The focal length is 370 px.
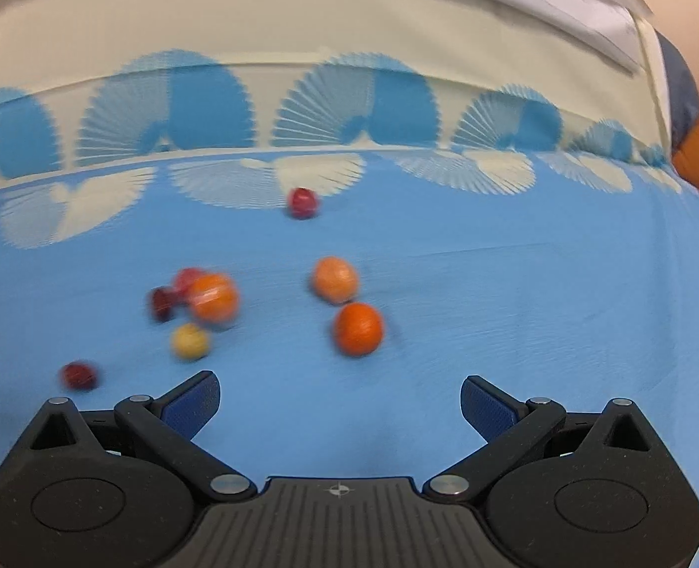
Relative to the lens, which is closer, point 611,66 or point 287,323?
point 287,323

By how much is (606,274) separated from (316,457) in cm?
37.2

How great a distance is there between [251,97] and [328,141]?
0.441 feet

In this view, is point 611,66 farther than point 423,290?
Yes

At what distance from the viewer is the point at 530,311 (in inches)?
11.91

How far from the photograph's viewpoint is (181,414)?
0.095 meters

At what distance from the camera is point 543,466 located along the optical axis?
5.7 centimetres

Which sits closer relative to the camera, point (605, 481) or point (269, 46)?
point (605, 481)

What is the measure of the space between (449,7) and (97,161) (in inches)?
23.51

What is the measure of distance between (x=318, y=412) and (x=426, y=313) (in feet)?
0.402

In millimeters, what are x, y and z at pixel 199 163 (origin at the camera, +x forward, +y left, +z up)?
(476, 211, 170)

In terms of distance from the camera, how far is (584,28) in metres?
0.504

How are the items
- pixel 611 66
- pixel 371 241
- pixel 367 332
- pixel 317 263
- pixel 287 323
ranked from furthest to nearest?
1. pixel 611 66
2. pixel 371 241
3. pixel 317 263
4. pixel 287 323
5. pixel 367 332

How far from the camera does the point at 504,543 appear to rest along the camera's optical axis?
40 mm

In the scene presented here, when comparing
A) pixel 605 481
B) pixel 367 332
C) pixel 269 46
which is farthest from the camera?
pixel 269 46

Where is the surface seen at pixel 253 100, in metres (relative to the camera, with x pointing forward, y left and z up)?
(0.471, 0.135, 0.261)

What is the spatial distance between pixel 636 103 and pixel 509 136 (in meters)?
0.462

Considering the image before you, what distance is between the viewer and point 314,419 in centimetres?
21.7

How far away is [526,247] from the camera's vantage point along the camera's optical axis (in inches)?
14.98

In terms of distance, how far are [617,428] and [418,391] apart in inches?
6.69

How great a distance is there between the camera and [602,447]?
0.196ft

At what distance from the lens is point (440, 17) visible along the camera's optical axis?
0.473 meters

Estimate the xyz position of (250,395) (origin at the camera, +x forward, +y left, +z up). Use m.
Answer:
(0.226, 0.063, -0.072)
